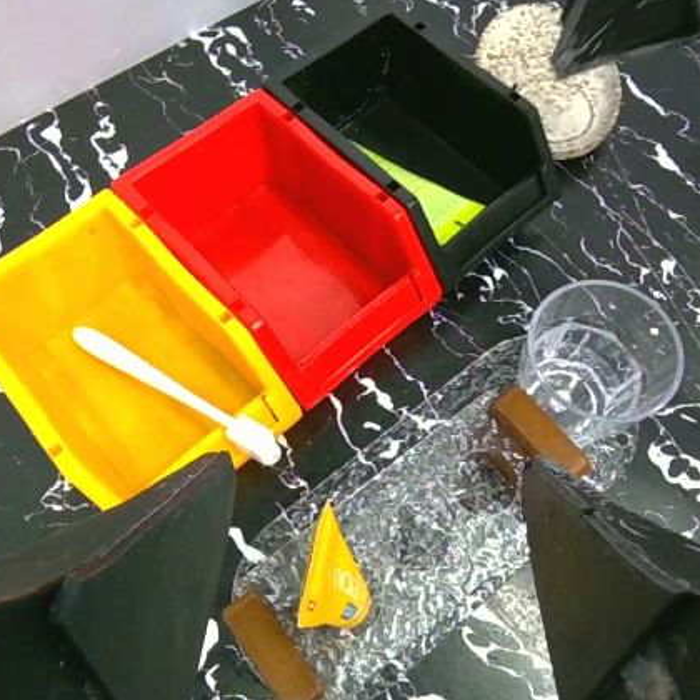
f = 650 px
- the black bin near <382, 89> max extent: 0.181 metres.
- further back: the white toothbrush near <244, 430> or the black bin near <382, 89>: The black bin.
- the yellow bin near <97, 272> camera range: 0.436 metres.
